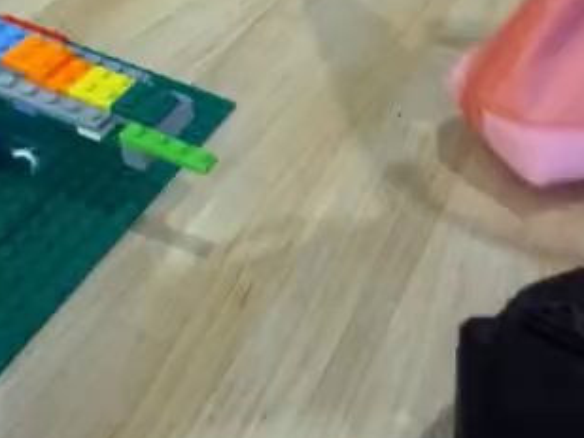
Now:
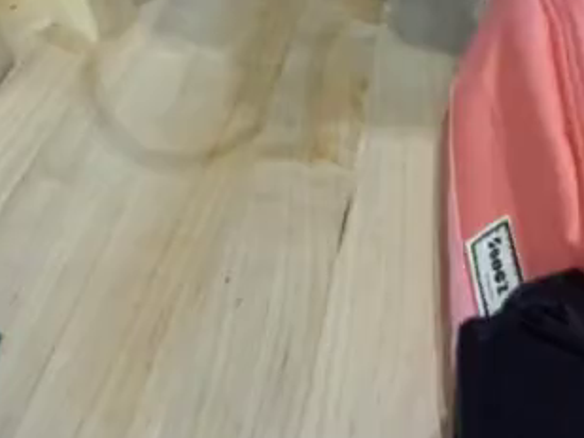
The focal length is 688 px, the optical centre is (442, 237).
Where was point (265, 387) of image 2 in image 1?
[415, 188]
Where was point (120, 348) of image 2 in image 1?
[316, 136]
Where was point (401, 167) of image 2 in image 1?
hidden
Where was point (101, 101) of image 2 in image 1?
out of view
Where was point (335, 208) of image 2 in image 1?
hidden
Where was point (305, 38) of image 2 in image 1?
out of view
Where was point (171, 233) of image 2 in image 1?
[363, 75]
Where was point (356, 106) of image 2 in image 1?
hidden
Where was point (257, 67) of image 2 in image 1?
out of view
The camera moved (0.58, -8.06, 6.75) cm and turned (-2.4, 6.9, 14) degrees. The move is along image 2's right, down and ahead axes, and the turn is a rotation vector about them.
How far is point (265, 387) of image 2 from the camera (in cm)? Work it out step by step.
Match in image 1: (415, 188)
Lens distortion: small
Without the rotation = (415, 188) rotated by (2.4, -6.9, -14) degrees = (317, 177)
Disparity in y = 177 − 387 = -210 px
Pixels from centre = 177 − 237 = -60 px
Depth = (focal length × move down − pixels from centre × move ahead) / disparity = (688 × (-8.06) − (-60) × 6.75) / (-210) = (-5545.28 − (-405)) / (-210) = -5140.28 / (-210) = 24.5 cm
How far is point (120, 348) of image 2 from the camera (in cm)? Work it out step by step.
Match in image 1: (316, 136)
Lens distortion: small
Without the rotation = (316, 136) rotated by (2.4, -6.9, -14) degrees = (202, 148)
Disparity in y = 148 − 348 = -200 px
Pixels from centre = 148 − 237 = -89 px
Depth = (focal length × move down − pixels from centre × move ahead) / disparity = (688 × (-8.06) − (-89) × 6.75) / (-200) = (-5545.28 − (-600.75)) / (-200) = -4944.53 / (-200) = 24.7 cm
